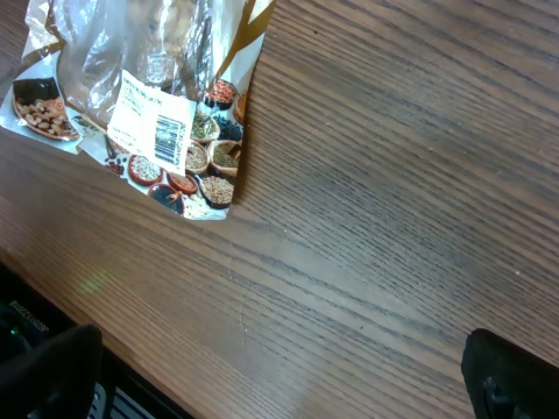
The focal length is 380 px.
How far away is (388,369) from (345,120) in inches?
5.45

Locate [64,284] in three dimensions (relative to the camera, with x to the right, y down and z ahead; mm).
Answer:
(-190, 67, 335)

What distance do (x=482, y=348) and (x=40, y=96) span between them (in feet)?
0.816

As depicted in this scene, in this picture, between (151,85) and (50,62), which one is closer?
(151,85)

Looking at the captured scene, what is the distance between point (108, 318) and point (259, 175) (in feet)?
0.686

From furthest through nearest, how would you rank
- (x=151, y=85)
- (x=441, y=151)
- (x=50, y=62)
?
(x=50, y=62) → (x=151, y=85) → (x=441, y=151)

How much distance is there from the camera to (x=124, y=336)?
32.0 cm

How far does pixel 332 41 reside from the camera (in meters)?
0.164

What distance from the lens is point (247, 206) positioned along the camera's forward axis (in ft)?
0.707

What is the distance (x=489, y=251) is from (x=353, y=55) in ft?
0.343

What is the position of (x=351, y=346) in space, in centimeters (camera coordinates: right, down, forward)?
(4.1, 7.8, 21.5)

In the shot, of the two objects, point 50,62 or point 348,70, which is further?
point 50,62

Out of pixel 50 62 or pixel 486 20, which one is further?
pixel 50 62

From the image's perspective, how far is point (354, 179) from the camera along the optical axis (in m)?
0.181

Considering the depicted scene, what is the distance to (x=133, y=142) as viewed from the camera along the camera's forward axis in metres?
0.197

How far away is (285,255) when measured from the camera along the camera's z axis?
0.214m

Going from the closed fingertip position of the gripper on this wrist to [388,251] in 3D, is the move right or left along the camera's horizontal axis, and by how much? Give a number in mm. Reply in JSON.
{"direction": "right", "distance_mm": 53}

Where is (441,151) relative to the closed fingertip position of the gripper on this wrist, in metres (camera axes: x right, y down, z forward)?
(0.068, -0.059, 0.064)

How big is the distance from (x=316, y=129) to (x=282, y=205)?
0.046 meters

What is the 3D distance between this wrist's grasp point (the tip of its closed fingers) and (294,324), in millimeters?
139

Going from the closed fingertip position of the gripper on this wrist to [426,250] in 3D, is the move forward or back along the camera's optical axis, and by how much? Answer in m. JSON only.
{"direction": "forward", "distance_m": 0.082}

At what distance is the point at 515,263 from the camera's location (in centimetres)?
16.1

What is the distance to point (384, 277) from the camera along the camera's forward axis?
0.627 ft

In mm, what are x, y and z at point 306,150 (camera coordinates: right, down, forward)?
(14, -29, 187)

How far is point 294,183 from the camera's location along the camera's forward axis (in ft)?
0.645

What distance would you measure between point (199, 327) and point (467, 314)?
6.94 inches

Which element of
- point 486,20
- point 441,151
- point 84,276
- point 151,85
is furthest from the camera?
point 84,276
